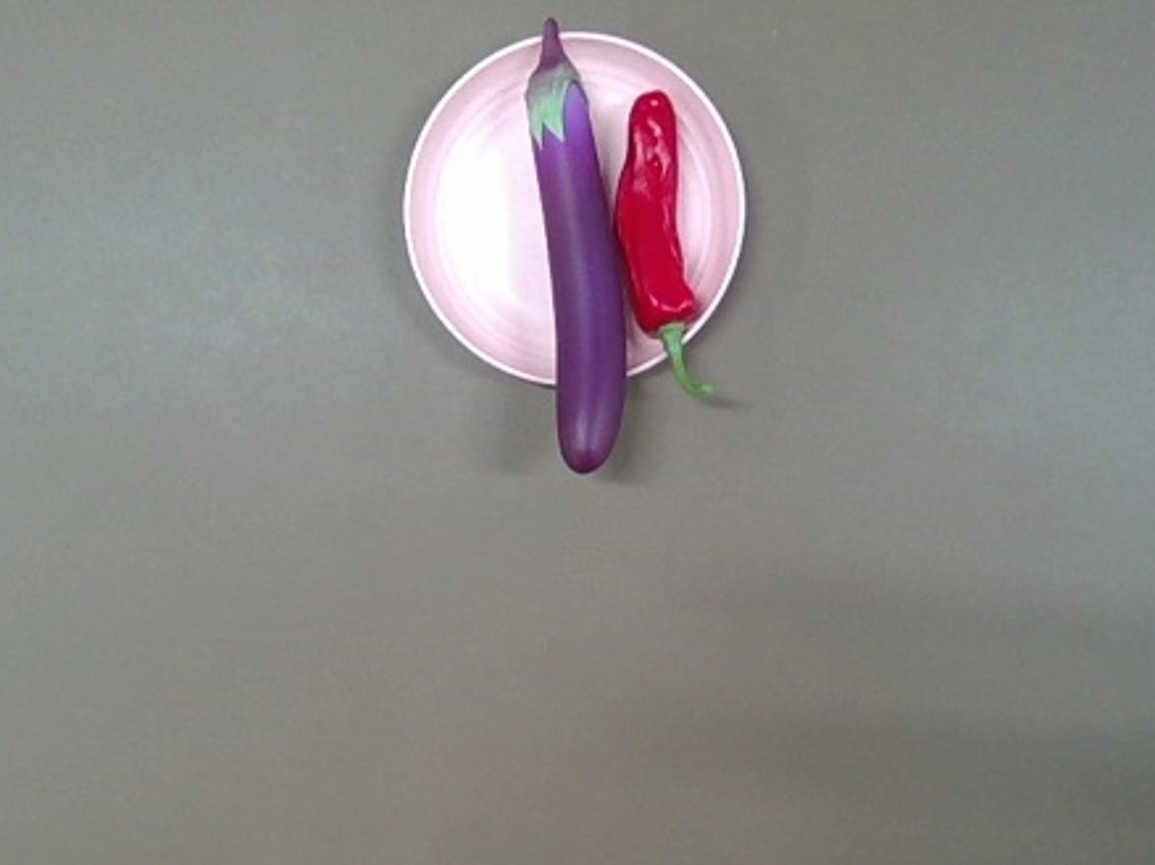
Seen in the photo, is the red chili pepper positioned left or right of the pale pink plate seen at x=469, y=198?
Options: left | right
right

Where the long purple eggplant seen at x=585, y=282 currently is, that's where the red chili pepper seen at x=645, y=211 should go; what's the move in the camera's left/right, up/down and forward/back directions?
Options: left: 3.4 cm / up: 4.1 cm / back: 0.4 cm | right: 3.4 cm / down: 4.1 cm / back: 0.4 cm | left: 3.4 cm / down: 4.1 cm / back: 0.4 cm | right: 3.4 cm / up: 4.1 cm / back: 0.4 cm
left: 3.4 cm / down: 4.1 cm / back: 0.4 cm

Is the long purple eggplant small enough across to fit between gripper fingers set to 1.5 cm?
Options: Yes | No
No

